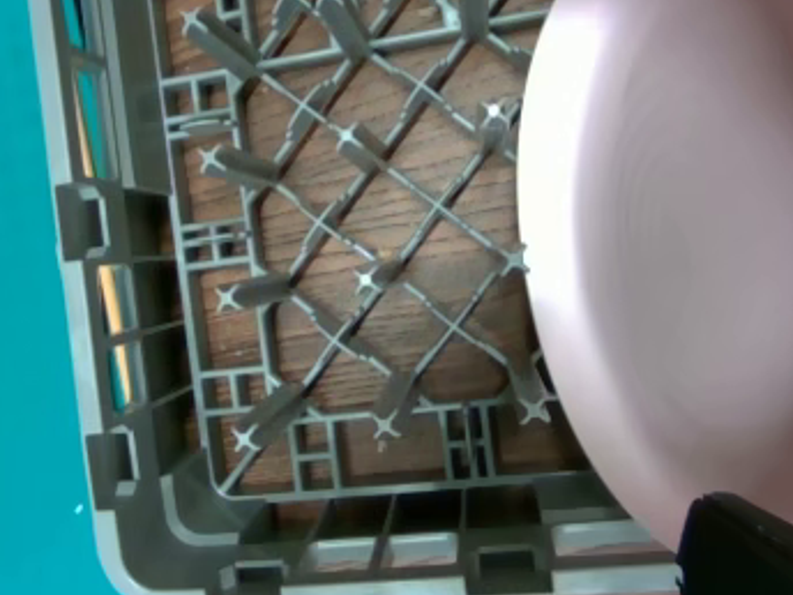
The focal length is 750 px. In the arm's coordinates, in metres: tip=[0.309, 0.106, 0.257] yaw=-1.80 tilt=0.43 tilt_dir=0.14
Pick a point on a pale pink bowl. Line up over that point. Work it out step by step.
Pale pink bowl: pixel (734, 222)
Spot straight below the gripper: (425, 318)
Error right in the picture ≈ 0.095 m
Error up in the picture ≈ 0.043 m
Picture right, in the arm's axes = (cos(yaw), sin(yaw)) = (cos(-1.80), sin(-1.80)) = (-0.227, -0.974)
Picture up, in the arm's axes = (-sin(yaw), cos(yaw)) = (0.974, -0.227)
Move = error right × picture right + error up × picture up = 0.095 × (-0.227, -0.974) + 0.043 × (0.974, -0.227) = (0.020, -0.102) m
Target = tip + move = (0.309, 0.106) + (0.020, -0.102) = (0.329, 0.004) m
Distance to move = √(0.020² + (-0.102)²) = 0.104 m
Lined up before moving (within 0.02 m)? 0.104 ≥ 0.02, so no
